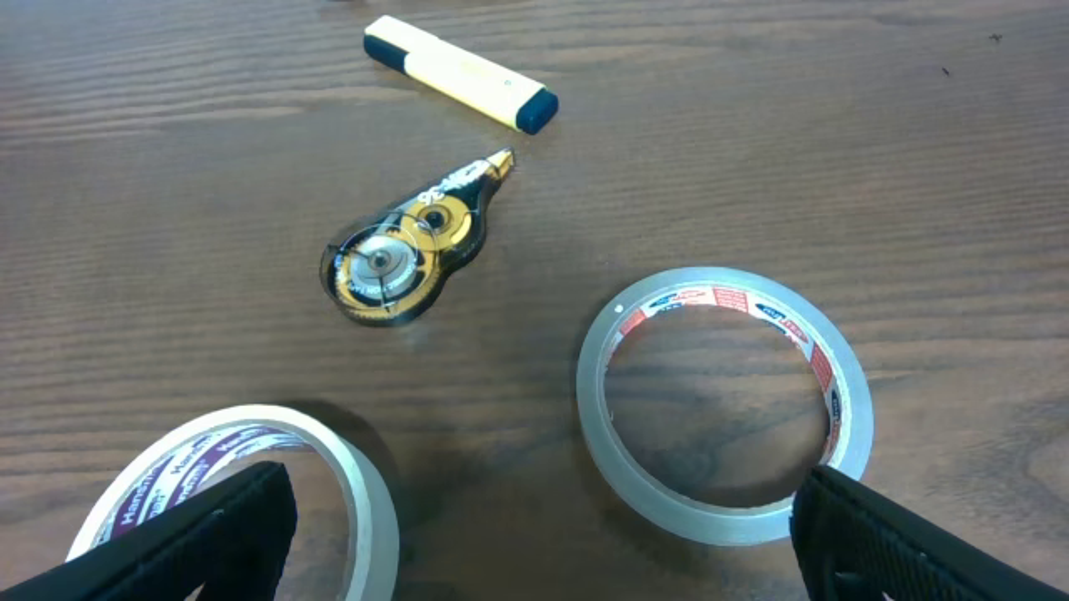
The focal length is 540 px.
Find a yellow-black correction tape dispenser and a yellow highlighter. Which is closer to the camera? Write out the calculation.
Yellow-black correction tape dispenser: pixel (391, 257), depth ≈ 21.5 cm
Yellow highlighter: pixel (491, 89), depth ≈ 25.8 cm
Compare the depths: 21.5 < 25.8
Closer to the camera: yellow-black correction tape dispenser
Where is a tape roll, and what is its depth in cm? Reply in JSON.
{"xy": [719, 286], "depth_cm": 20.0}
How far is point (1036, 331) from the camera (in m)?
0.190
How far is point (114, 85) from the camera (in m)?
0.306
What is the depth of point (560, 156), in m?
0.250
